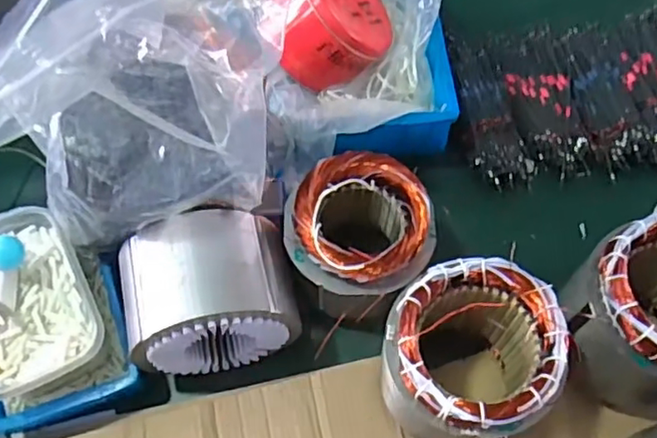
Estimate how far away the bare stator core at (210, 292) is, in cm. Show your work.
Edge pixels: (121, 293), (295, 294)
Real span ≈ 16.8 cm
Span in the image = √((295 − 121)² + (294 − 293)²) = 174 px
Focal length ≈ 610 px
Depth = focal length × real span ÷ span in the image = 610 × 16.8 ÷ 174 = 58.9 cm
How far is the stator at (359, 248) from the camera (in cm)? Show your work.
Edge pixels: (359, 151), (359, 323)
Real span ≈ 17.7 cm
Span in the image = 323 − 151 = 172 px
Depth = focal length × real span ÷ span in the image = 610 × 17.7 ÷ 172 = 62.8 cm
